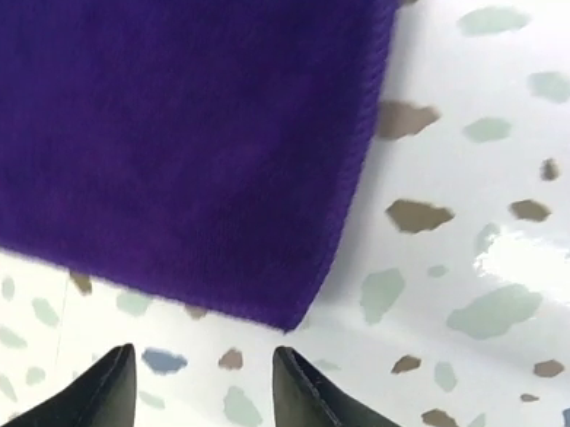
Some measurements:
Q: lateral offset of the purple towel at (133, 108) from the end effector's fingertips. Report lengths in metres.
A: Left 0.024 m
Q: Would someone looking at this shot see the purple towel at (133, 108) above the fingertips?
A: Yes
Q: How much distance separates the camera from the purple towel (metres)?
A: Roughly 0.191 m
